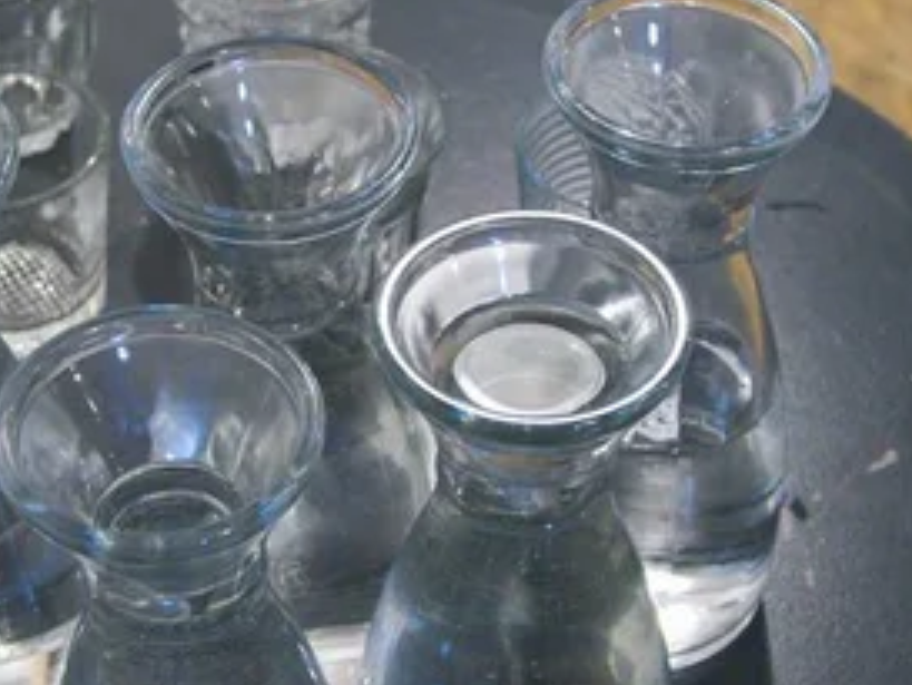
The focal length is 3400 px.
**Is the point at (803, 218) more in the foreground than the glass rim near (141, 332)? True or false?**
False.

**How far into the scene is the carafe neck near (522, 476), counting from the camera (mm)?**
Roughly 875mm.

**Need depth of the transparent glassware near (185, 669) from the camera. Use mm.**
Roughly 881mm.

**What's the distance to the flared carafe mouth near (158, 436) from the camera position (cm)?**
Roughly 89.4cm.

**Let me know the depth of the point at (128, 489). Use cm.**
Roughly 89.2cm.

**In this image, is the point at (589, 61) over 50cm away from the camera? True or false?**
True.

